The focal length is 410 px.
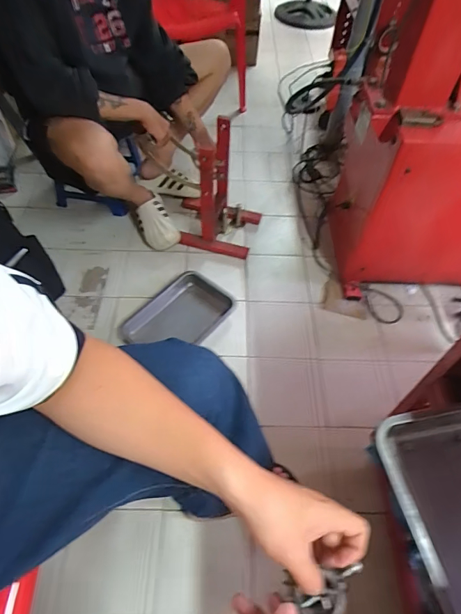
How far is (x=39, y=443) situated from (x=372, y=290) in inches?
42.29

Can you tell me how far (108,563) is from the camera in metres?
0.844

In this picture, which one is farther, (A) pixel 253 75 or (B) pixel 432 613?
(A) pixel 253 75

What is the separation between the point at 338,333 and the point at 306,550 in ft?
2.904

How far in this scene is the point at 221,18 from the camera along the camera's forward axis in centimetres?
137.9

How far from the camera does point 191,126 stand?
122.7 centimetres

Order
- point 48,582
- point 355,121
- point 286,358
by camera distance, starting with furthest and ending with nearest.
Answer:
point 355,121 → point 286,358 → point 48,582

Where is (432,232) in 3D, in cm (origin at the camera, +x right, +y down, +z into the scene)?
(60.2, -22.3, 121.5)

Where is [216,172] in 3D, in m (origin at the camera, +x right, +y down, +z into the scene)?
(-0.042, -0.415, 1.261)

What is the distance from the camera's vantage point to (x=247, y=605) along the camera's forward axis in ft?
1.297

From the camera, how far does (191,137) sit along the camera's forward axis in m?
1.231

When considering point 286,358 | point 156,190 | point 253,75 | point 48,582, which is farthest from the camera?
point 253,75

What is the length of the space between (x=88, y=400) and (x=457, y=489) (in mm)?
537

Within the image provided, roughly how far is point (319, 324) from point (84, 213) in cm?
83.2

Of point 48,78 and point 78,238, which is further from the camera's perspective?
point 78,238

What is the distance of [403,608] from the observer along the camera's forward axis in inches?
29.69

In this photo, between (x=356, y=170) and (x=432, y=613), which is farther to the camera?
(x=356, y=170)

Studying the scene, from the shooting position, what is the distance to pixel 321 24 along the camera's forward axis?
2126 mm

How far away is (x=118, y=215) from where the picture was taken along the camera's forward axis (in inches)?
53.16

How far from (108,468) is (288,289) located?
896 mm

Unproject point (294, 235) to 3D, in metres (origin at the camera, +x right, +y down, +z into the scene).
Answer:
(0.224, -0.249, 1.417)

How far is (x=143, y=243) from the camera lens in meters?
1.295

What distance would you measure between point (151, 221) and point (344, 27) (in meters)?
1.410
